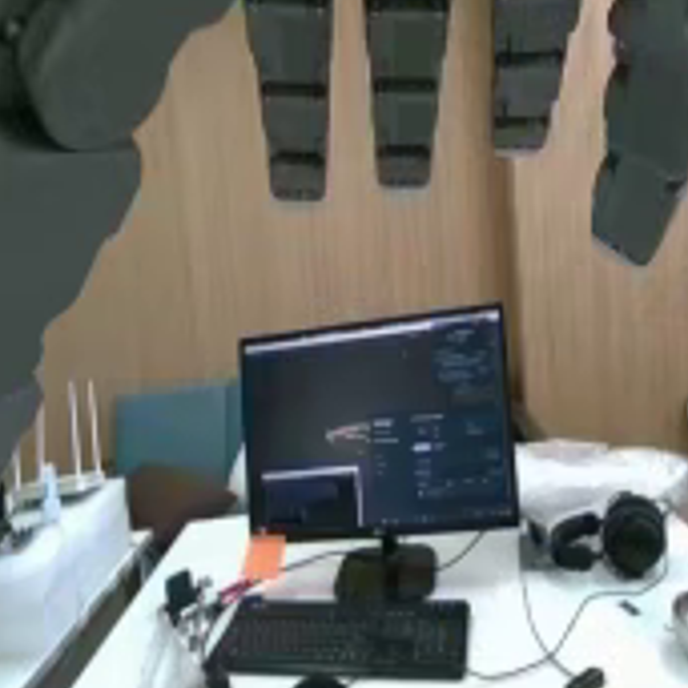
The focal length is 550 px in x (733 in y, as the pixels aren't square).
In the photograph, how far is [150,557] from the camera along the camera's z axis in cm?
149.7

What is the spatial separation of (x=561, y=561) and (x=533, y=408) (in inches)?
62.99

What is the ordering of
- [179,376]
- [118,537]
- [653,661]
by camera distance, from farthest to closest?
[179,376]
[118,537]
[653,661]

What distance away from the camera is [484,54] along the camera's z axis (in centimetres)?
266.0

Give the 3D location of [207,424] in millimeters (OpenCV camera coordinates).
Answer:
(-641, 284, 2641)

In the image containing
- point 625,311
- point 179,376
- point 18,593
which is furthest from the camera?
point 179,376

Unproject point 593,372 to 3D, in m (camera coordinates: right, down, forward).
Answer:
(1.177, 0.100, 2.541)

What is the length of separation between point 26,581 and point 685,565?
1.240m

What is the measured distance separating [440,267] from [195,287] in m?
1.261

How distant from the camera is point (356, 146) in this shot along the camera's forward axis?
2.753m

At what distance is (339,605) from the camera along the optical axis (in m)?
1.031

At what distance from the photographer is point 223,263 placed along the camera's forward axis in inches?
112.39

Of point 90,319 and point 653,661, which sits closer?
point 653,661

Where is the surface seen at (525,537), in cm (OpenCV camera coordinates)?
(38.9, 31.2, 116.9)

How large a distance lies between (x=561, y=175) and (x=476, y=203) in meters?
0.427

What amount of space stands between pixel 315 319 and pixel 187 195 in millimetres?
813

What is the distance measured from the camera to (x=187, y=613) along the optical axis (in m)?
1.101

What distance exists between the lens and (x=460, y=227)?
276.0 cm

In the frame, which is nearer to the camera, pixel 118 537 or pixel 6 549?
pixel 6 549

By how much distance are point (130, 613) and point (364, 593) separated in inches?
19.14

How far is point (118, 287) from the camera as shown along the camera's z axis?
9.536 feet

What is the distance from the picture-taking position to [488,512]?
104.6 centimetres

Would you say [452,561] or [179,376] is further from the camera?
[179,376]
